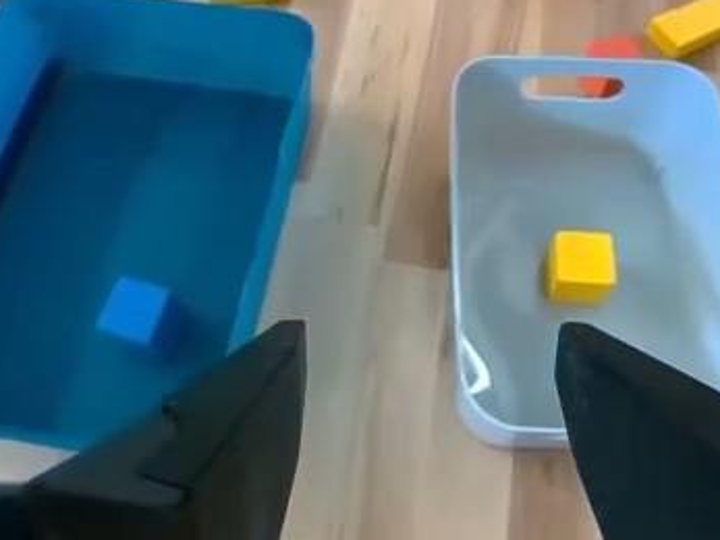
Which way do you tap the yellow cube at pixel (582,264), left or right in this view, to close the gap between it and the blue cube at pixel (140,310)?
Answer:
left
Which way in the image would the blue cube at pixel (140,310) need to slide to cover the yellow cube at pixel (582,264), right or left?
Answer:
right
